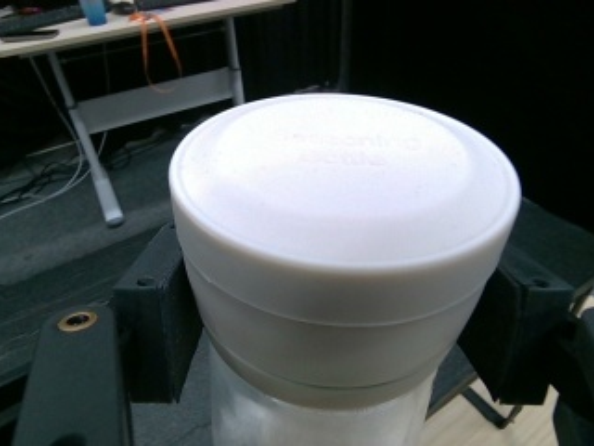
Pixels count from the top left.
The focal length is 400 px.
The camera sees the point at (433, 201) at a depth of 6 cm.
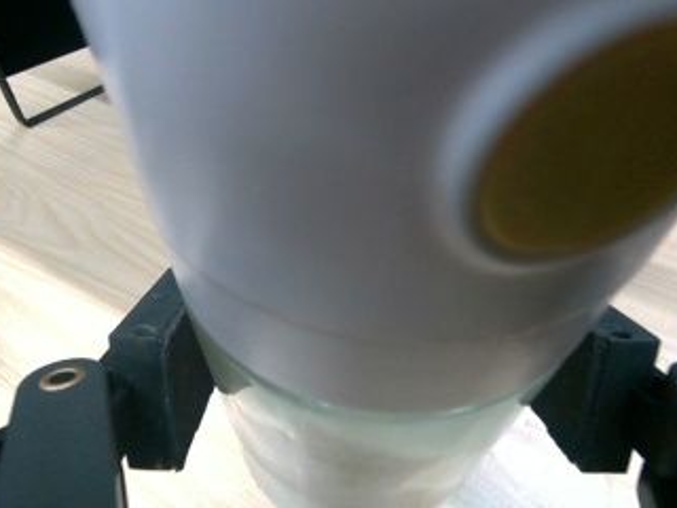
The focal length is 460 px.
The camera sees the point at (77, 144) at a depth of 41 cm.
